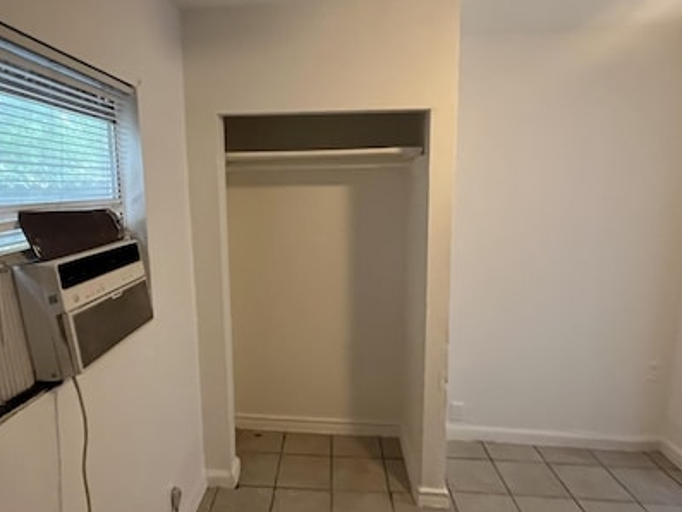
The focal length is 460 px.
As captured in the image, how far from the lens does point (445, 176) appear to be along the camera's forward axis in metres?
2.11

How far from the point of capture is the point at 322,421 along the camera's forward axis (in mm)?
2963

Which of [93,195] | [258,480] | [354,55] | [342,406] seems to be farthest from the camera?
[342,406]

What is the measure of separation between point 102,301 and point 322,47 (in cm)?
145

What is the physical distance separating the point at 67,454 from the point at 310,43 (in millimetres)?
1806

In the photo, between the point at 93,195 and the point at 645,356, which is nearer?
the point at 93,195

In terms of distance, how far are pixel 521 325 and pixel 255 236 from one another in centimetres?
165

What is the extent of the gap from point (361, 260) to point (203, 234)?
1005 millimetres

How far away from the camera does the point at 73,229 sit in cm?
118

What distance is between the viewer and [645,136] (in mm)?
2650

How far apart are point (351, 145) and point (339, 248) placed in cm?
60

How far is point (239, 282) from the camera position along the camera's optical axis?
9.16ft

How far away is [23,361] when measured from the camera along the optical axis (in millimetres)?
1028

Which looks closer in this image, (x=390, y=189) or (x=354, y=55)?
(x=354, y=55)

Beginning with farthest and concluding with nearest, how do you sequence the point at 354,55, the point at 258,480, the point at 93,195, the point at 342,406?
the point at 342,406 > the point at 258,480 > the point at 354,55 > the point at 93,195

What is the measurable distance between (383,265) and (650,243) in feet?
4.72

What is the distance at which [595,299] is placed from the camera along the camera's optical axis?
2801mm

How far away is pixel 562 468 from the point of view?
2746 millimetres

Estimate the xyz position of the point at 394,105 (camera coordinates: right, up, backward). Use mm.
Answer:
(217, 667, -2050)

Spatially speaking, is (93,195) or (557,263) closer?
(93,195)

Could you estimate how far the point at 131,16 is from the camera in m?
1.51

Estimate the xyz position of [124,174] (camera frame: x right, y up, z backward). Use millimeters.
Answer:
(-796, 298, -1567)

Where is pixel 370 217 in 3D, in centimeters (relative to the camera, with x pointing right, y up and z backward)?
(15, 23, -272)
